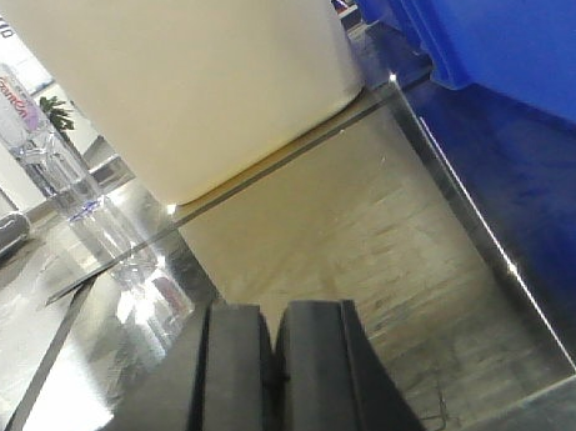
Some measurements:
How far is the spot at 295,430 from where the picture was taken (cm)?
8.0 cm.
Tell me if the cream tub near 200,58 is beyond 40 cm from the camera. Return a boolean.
True
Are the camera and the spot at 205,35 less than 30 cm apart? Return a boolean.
False
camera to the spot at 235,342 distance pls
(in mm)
98 mm.
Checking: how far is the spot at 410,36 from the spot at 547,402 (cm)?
43.8 cm.
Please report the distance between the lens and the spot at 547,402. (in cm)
18.1 cm.
